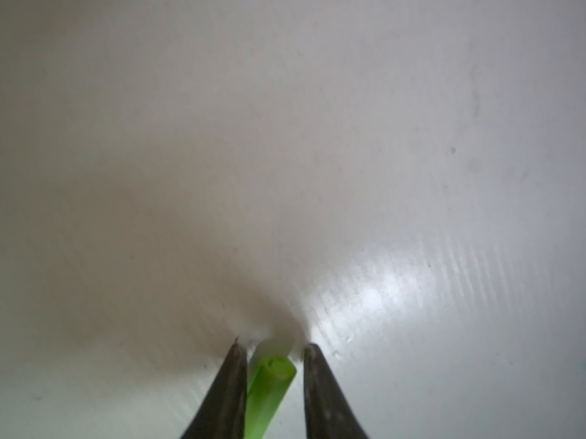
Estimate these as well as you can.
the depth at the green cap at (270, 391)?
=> 8.7 centimeters or so.
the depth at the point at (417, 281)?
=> 10.0 centimeters or so.
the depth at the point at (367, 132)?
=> 8.5 centimeters or so.
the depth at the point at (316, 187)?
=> 8.6 centimeters or so.
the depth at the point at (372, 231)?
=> 9.3 centimeters or so.
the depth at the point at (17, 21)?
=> 6.4 centimeters or so.
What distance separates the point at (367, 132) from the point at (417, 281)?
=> Best guess: 5.7 centimeters.
